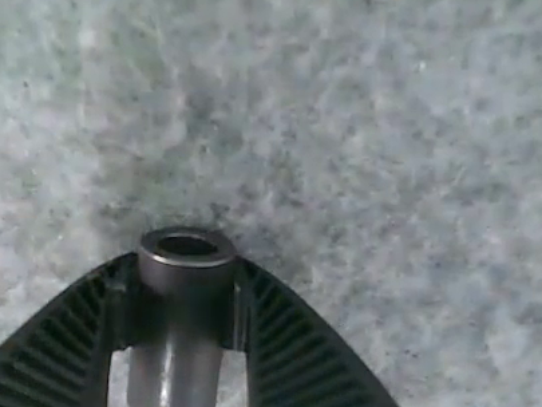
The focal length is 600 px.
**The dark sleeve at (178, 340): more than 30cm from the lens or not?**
No.

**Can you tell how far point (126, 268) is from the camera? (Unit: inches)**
I'd say 4.5in.

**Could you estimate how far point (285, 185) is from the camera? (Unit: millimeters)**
Maybe 118mm.

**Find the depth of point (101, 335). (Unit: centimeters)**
It's 10.0cm away.

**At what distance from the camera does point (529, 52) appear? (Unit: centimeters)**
Maybe 11.3cm.

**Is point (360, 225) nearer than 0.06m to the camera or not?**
No.

